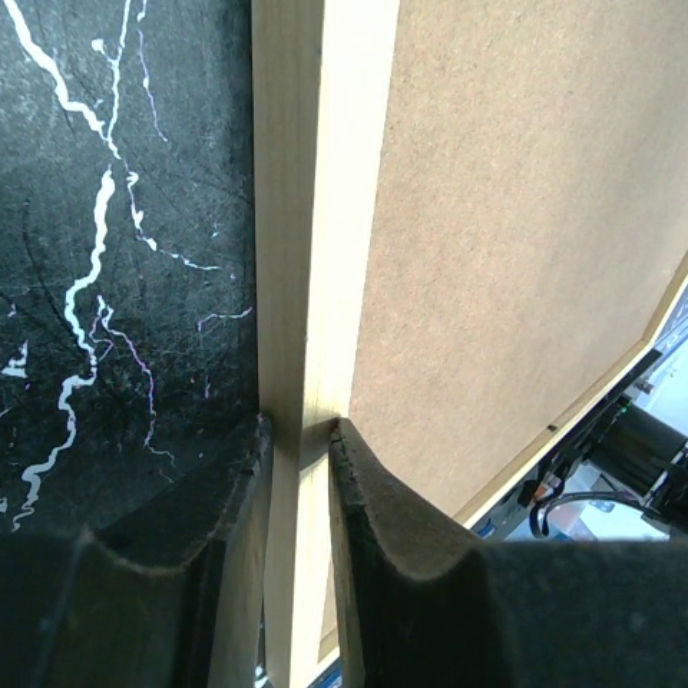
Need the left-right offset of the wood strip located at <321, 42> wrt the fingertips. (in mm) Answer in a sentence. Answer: Relative to the jaws, the side-to-side position of the wood strip located at <321, 42> is 5 millimetres to the right.
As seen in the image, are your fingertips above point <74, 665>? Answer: Yes.
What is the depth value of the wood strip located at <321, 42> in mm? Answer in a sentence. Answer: The camera is separated from the wood strip located at <321, 42> by 85 millimetres.
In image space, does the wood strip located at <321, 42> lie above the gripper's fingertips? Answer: Yes.
